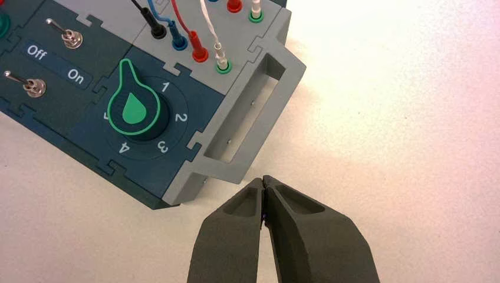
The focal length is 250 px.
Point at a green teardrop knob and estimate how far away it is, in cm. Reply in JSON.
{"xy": [137, 107], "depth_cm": 19.0}
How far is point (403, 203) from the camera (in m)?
0.277
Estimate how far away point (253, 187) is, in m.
0.115
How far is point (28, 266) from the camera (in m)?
0.275
